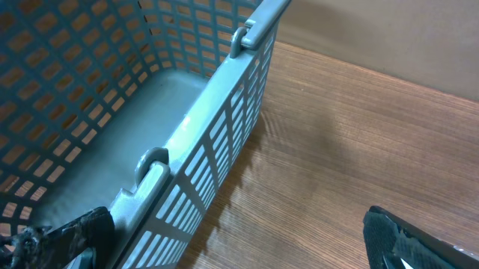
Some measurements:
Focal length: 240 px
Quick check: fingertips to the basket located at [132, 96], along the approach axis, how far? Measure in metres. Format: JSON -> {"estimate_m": 0.367}
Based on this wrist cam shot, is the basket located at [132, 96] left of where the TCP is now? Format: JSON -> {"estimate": true}
